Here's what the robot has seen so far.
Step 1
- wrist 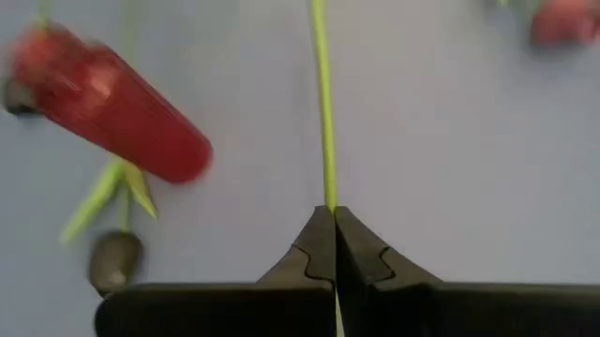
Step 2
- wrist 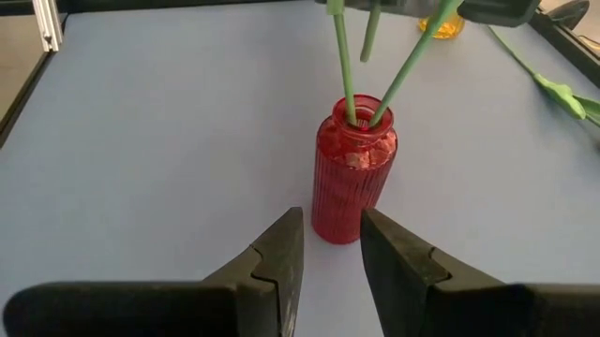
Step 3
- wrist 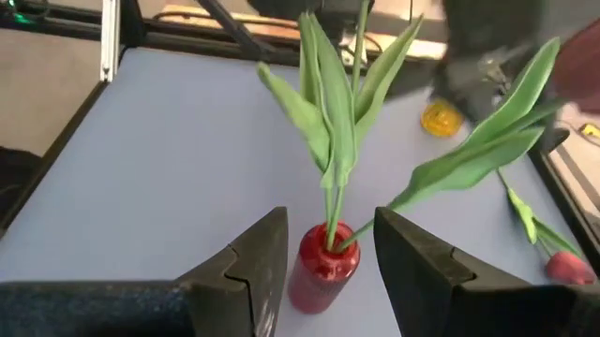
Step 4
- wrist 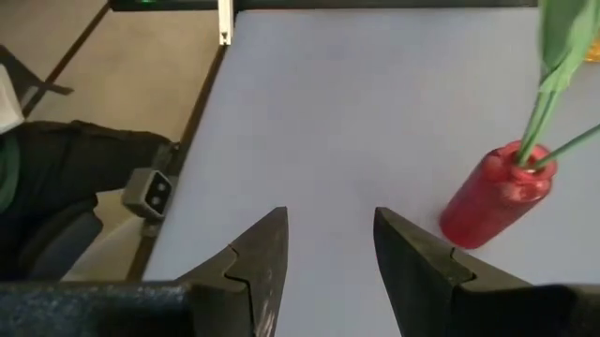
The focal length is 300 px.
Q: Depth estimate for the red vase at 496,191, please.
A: By my estimate, the red vase at 496,191 is 22.9 centimeters from the camera.
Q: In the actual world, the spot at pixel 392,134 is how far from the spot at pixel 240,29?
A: As the crow flies, the spot at pixel 392,134 to the spot at pixel 240,29 is 34.8 centimeters.
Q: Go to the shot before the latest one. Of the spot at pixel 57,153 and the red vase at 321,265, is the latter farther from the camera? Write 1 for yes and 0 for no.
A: 0
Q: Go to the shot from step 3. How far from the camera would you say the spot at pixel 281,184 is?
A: Measured from the camera, the spot at pixel 281,184 is 41.6 centimeters away.
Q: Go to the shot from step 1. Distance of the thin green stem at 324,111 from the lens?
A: The z-distance from the camera to the thin green stem at 324,111 is 26.3 centimeters.
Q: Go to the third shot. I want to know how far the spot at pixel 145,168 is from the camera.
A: The range from the camera to the spot at pixel 145,168 is 40.4 centimeters.
